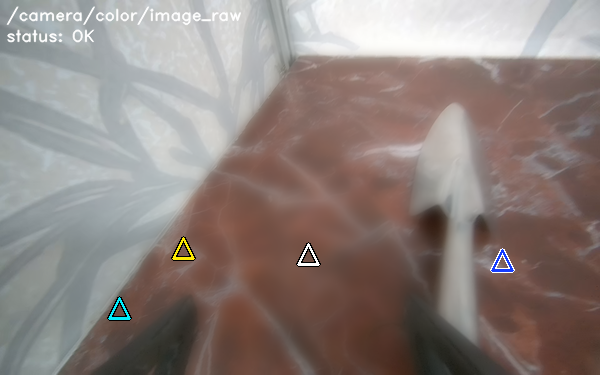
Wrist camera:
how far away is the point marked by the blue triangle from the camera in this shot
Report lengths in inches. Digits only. 6.2
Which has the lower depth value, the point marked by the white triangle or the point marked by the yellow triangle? point marked by the white triangle
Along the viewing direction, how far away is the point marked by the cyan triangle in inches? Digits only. 7.8
